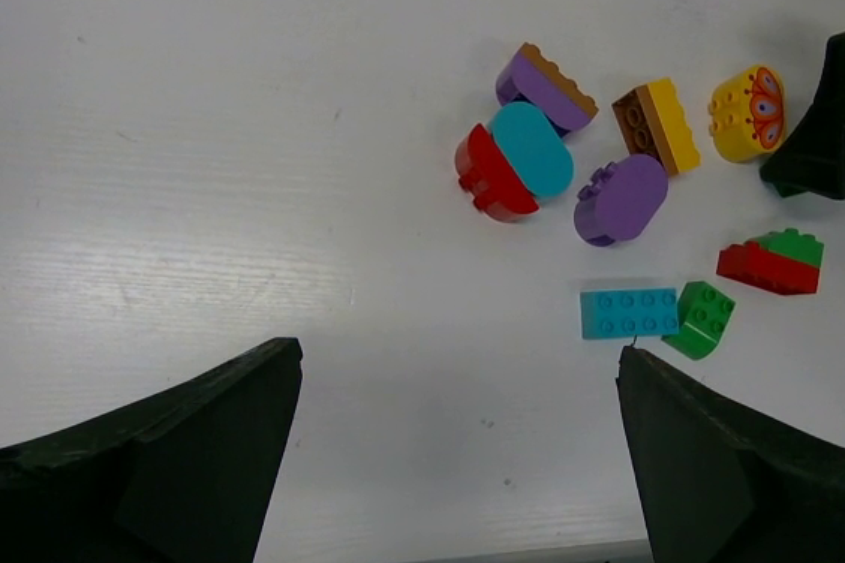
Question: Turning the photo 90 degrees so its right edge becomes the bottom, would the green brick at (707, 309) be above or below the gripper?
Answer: Below

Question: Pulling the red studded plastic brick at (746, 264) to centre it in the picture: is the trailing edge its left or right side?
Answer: Right

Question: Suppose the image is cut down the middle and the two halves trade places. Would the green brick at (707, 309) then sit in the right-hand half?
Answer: No

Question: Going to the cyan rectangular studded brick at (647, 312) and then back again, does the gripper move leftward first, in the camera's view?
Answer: No

